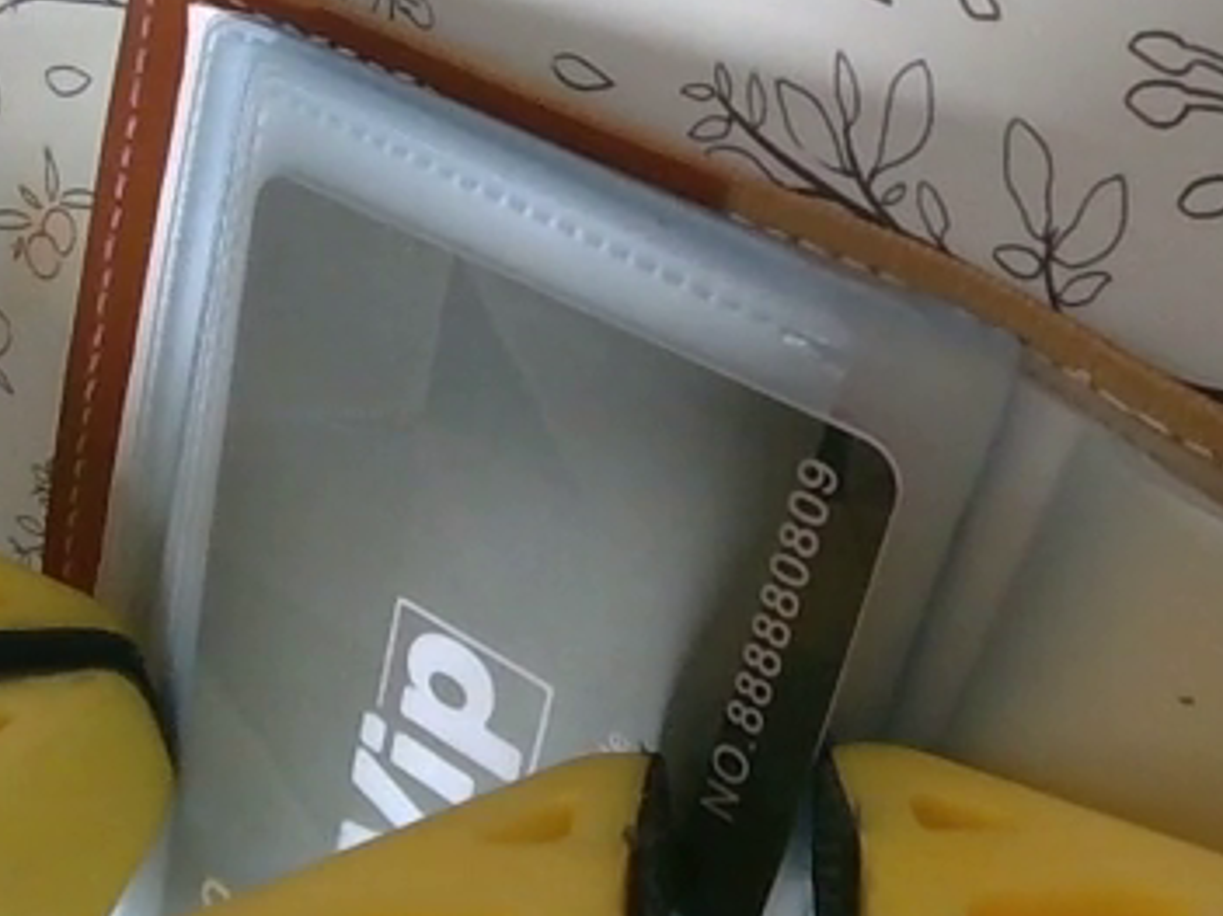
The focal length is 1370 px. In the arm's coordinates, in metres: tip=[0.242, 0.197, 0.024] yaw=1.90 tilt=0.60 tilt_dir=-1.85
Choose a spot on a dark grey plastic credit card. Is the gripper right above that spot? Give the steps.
Dark grey plastic credit card: at (611, 538)
Going straight down, the gripper lands at: (741, 809)
Error right in the image ~ -0.010 m
Error up in the image ~ 0.018 m
Image right, in the arm's axes = (cos(yaw), sin(yaw)) = (cos(1.90), sin(1.90)) = (-0.323, 0.946)
Image up, in the arm's axes = (-sin(yaw), cos(yaw)) = (-0.946, -0.323)
Move = error right * image right + error up * image up = -0.010 * (-0.323, 0.946) + 0.018 * (-0.946, -0.323) = (-0.014, -0.015) m
New position = tip + move = (0.242, 0.197) + (-0.014, -0.015) = (0.228, 0.182) m
Length of the move = sqrt((-0.014)**2 + (-0.015)**2) = 0.021 m
Lined up (within 0.02 m)? 0.021 >= 0.02, so no
